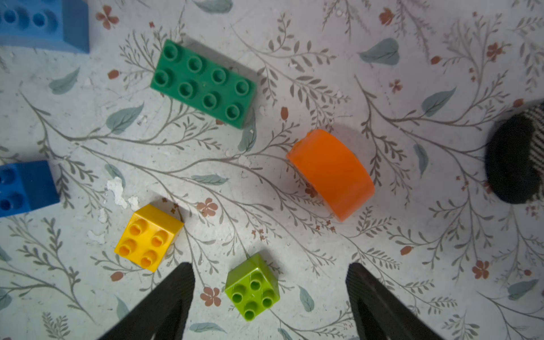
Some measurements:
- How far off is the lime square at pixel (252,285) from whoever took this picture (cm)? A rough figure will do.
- 14 cm
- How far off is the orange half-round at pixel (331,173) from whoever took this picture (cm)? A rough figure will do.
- 12 cm
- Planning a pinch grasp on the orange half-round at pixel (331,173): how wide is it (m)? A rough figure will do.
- 0.03 m
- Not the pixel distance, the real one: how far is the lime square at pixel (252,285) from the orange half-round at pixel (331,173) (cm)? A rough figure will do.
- 10 cm
